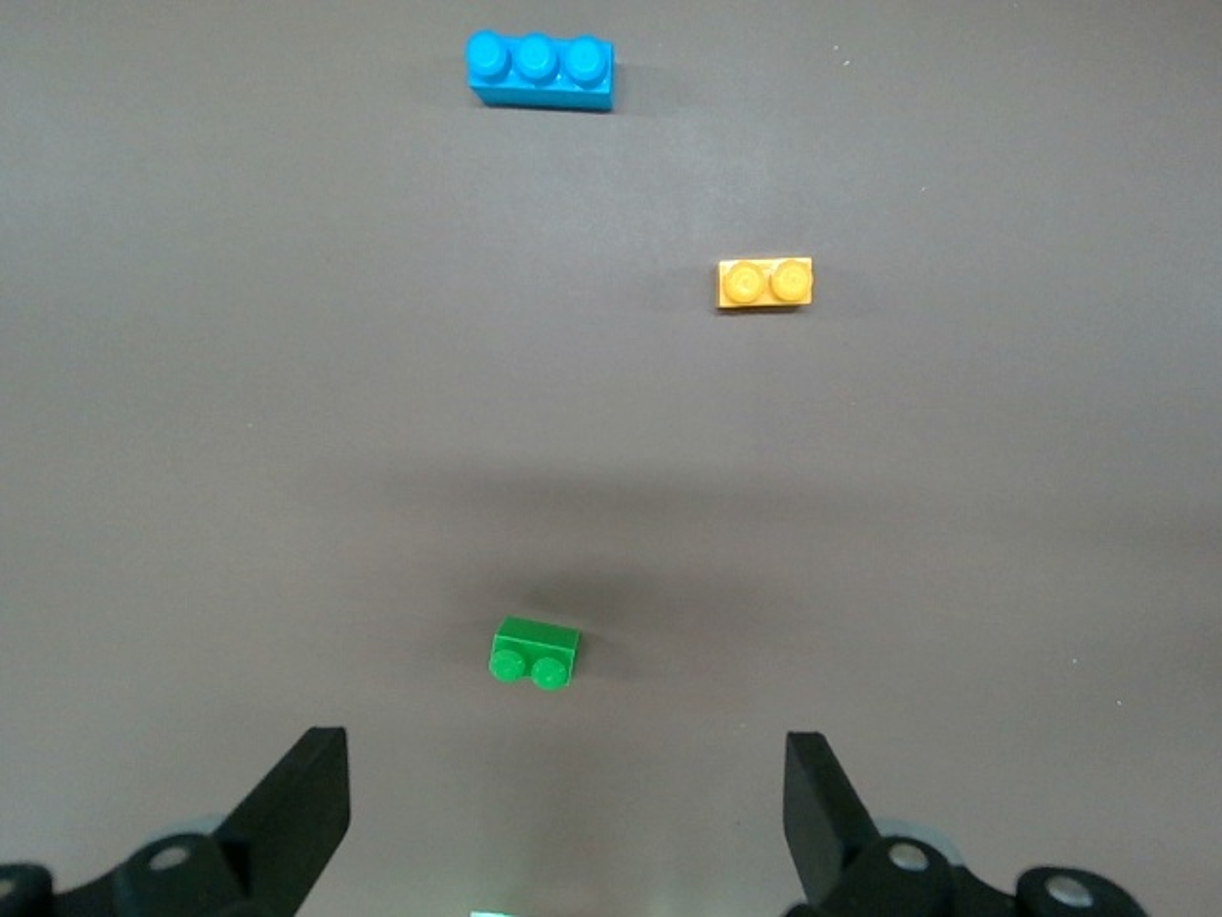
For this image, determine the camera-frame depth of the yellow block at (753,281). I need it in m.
0.490 m
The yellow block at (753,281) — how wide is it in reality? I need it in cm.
3.2 cm
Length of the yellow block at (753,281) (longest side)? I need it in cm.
6.3 cm
